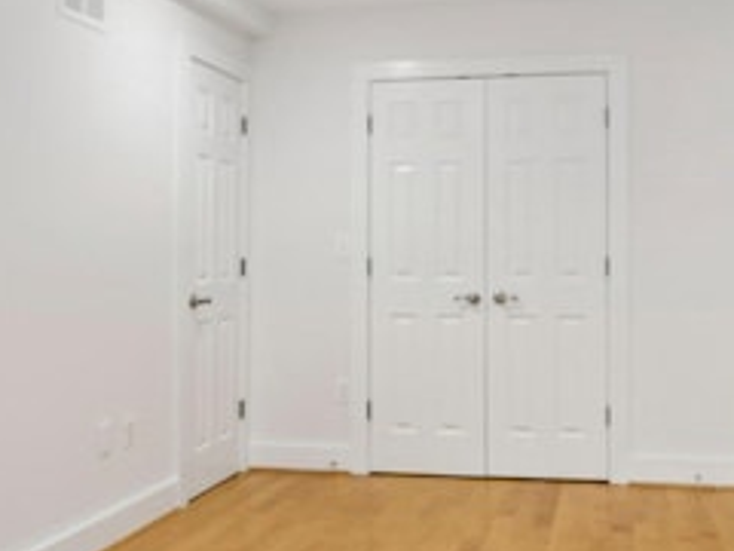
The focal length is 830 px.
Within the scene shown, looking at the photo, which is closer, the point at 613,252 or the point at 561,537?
the point at 561,537

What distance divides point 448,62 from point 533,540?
251cm

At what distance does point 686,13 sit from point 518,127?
1.06 meters

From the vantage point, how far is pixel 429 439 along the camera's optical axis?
4.63 meters

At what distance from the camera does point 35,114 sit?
318 cm

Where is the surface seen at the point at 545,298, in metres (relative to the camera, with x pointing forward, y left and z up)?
(4.40, -0.99, -0.12)

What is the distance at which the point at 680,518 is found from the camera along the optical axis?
12.2ft

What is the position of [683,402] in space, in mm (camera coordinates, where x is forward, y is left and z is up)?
(4225, -1682, -665)

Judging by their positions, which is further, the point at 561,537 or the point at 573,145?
the point at 573,145

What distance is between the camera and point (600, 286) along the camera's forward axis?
4.31m

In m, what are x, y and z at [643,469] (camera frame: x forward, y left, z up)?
(4.29, -1.48, -1.02)

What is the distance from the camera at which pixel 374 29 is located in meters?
4.65

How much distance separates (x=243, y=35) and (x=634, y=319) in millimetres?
2676

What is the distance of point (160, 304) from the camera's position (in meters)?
3.98

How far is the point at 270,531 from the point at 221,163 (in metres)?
1.91

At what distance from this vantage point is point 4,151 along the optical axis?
302cm

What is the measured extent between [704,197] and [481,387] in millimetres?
1563

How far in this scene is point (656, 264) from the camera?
4.23 meters

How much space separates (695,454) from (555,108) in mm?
1974

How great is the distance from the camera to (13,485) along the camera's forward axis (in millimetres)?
3117
